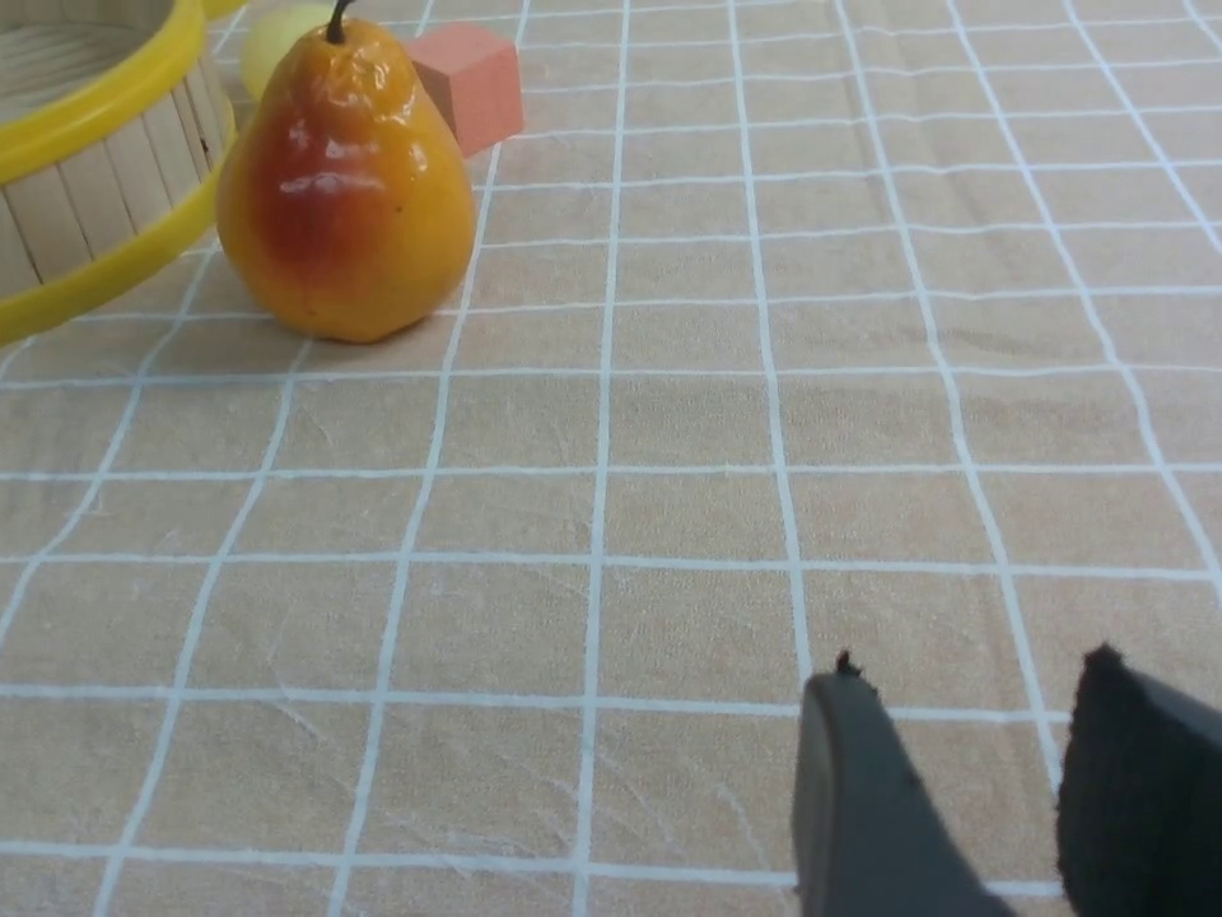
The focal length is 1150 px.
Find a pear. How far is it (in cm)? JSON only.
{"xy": [345, 186], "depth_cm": 32.5}
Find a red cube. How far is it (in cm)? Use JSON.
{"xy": [465, 59], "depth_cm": 44.1}
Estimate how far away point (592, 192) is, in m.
0.429
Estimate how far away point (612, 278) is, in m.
0.385
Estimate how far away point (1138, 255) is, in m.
0.365
